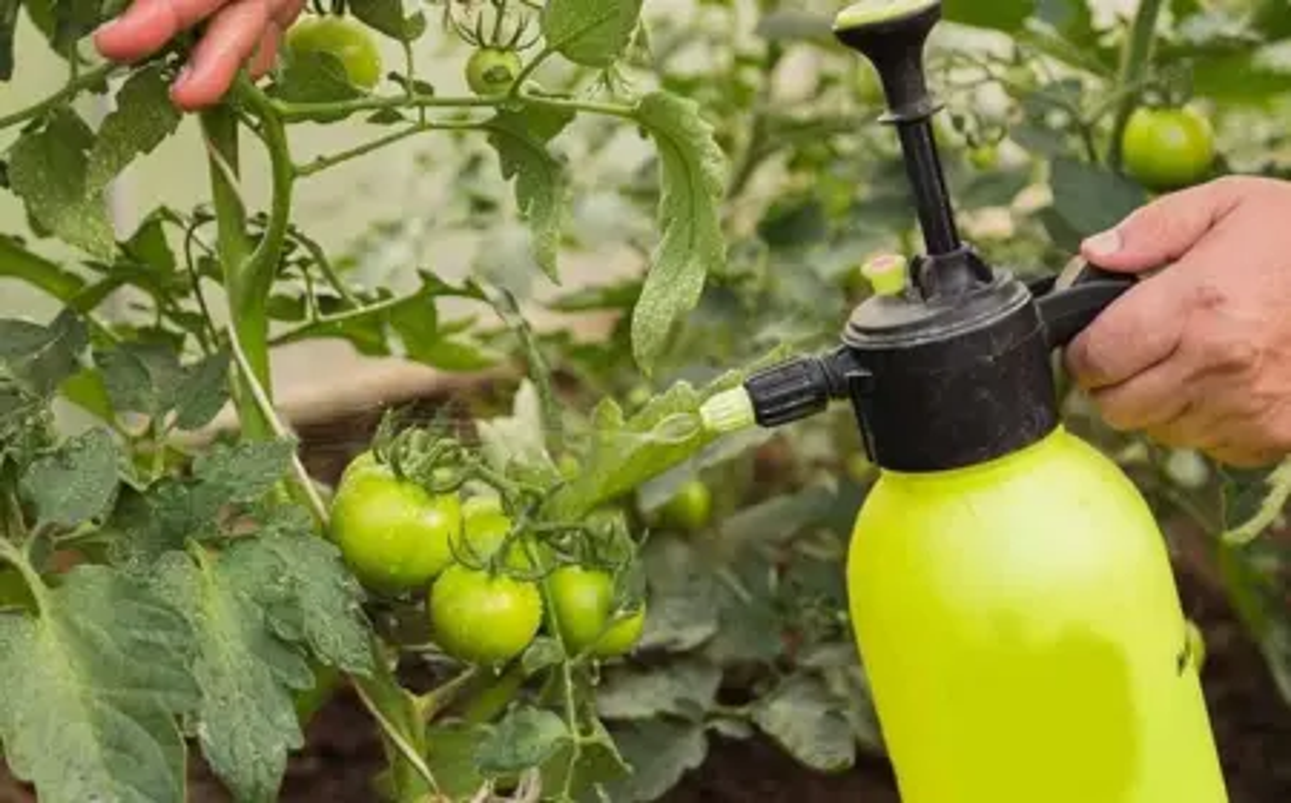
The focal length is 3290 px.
Depth reading at the green tomato at pixel 391,529?
[A] 7.5 feet [B] 4.0 feet
Answer:
[B] 4.0 feet
Depth reading at the black spray nozzle at pixel 784,394?
[A] 6.5 feet [B] 3.8 feet
Answer:
[B] 3.8 feet
Depth reading at the green leaf at pixel 681,219?
[A] 4.1 feet [B] 2.1 feet
Answer:
[A] 4.1 feet
Depth reading at the cluster of green tomatoes at pixel 471,569?
[A] 7.7 feet [B] 4.0 feet
Answer:
[B] 4.0 feet
Find the distance between the green leaf at pixel 681,219 and the black spray nozzle at pixel 784,394.
[A] 0.1 feet [B] 0.2 feet [C] 0.4 feet
Answer:
[C] 0.4 feet
